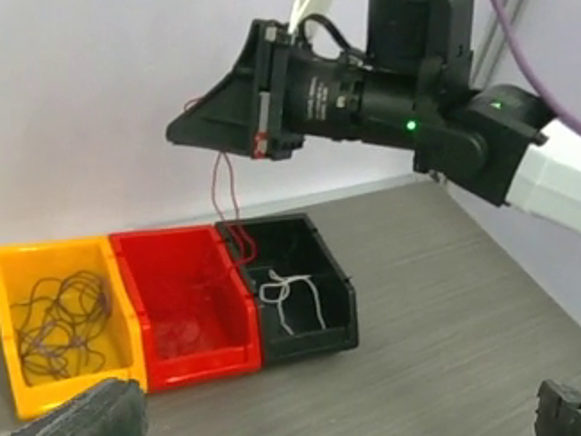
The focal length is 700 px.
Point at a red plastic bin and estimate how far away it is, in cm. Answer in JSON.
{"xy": [197, 311], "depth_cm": 81.5}
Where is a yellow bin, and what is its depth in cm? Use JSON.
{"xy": [65, 317], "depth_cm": 75.6}
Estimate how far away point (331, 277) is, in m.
0.824
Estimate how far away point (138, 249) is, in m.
0.780
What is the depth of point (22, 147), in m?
0.741
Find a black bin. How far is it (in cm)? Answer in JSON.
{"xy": [288, 249], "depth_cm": 89.3}
